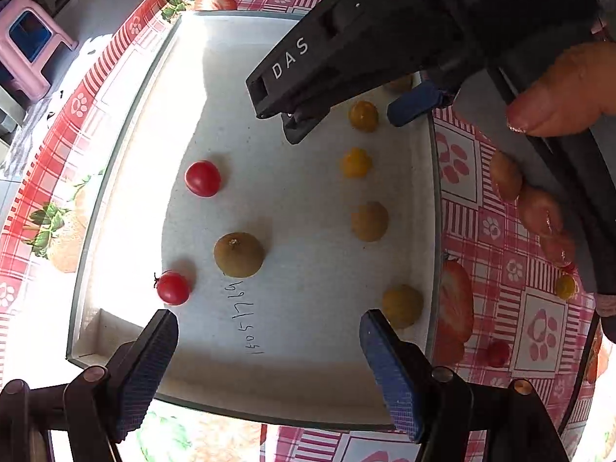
If you swept your eyes up from the bottom edge of the picture, which of the brownish-yellow round fruit @ (239, 254) or the yellow tomato @ (364, 115) would you come to first?
Options: the yellow tomato | the brownish-yellow round fruit
Answer:
the brownish-yellow round fruit
If the red tomato @ (204, 179) were nudged slightly leftward in the image, would it get farther sideways from the yellow tomato @ (364, 115)?
Options: yes | no
Answer:
yes
If this picture were rotated 90 degrees counterclockwise, which of the red tomato @ (204, 179) or the brownish-yellow round fruit @ (239, 254) would be further left?
Options: the red tomato | the brownish-yellow round fruit
Answer:
the red tomato
If the aim is to nudge the yellow tomato @ (364, 115) so it ends up further from the brownish-yellow round fruit @ (239, 254), should the gripper contact the yellow tomato @ (364, 115) on its right or left side from the camera's perspective?
Options: left | right
Answer:
left
